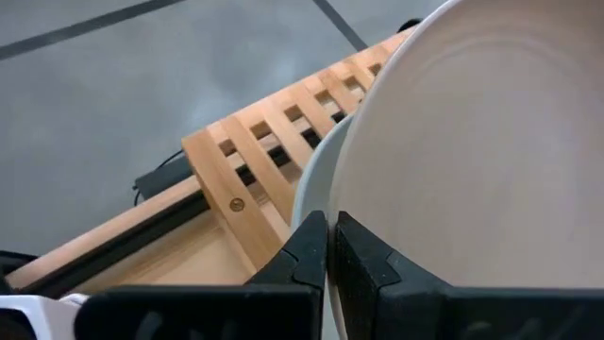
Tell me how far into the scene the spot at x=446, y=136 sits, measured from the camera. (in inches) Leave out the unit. 5.1
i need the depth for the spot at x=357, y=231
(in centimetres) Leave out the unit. 8.6
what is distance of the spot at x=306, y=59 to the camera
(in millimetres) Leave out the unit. 1511
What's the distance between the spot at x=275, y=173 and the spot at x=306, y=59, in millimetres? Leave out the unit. 1433
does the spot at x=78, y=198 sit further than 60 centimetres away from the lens yes
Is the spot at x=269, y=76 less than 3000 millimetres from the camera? yes
